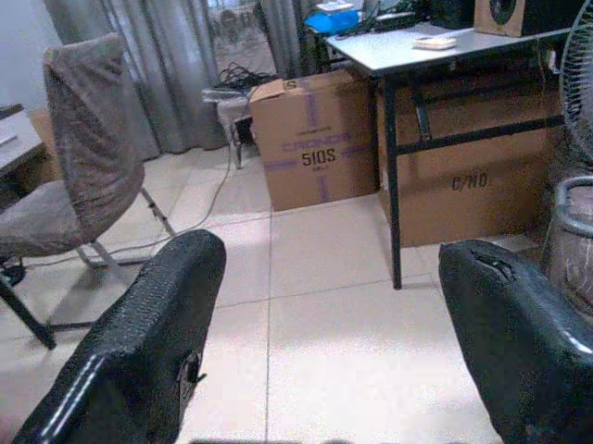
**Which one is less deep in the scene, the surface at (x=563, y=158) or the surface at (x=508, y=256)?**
surface at (x=508, y=256)

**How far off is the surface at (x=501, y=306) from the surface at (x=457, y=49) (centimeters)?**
95.3

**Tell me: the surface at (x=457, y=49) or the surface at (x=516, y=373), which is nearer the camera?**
surface at (x=516, y=373)

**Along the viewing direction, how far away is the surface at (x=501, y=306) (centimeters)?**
7.3

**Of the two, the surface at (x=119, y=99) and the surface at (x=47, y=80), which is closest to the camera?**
surface at (x=47, y=80)

